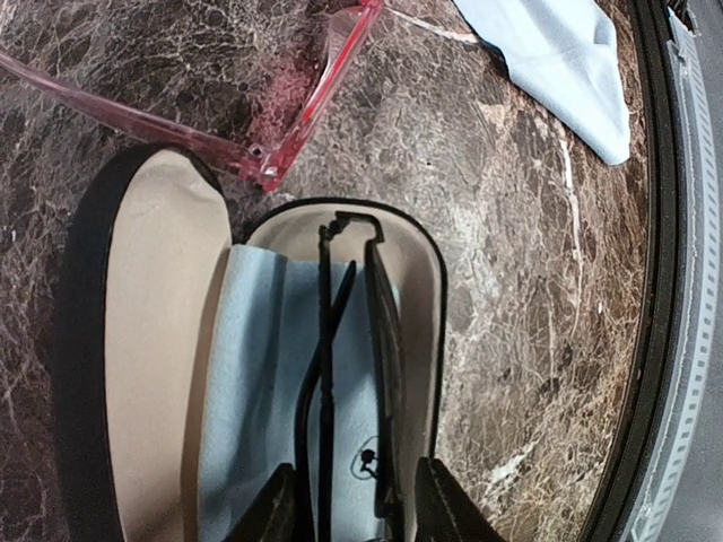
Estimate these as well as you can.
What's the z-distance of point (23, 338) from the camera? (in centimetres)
The camera is 9.5 cm from point (23, 338).

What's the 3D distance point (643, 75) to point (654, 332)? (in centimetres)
About 17.8 cm.

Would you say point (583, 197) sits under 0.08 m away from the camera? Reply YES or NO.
NO

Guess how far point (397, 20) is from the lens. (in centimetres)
Around 13.8 cm.

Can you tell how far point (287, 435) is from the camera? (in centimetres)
Roughly 9.7 cm.

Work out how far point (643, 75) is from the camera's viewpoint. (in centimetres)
Somewhere near 19.5 cm.

